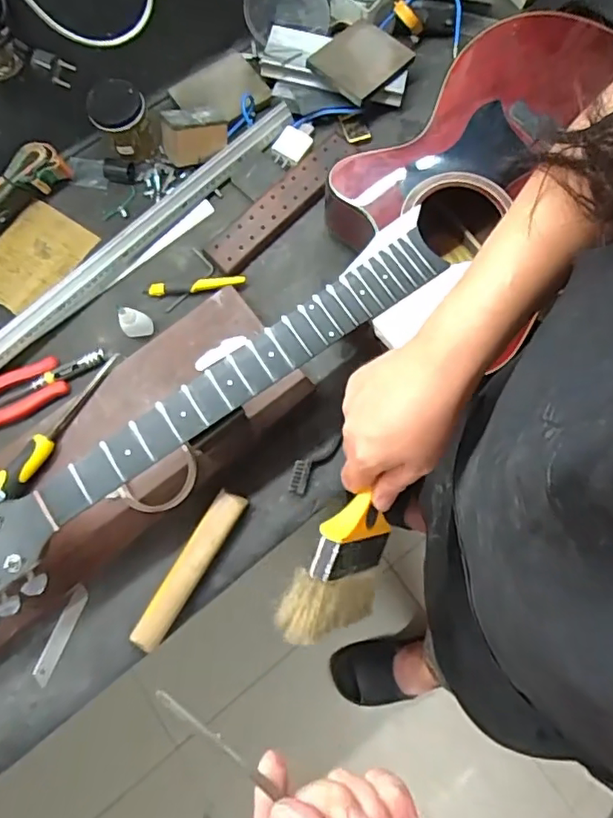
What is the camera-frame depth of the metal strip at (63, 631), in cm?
60.4
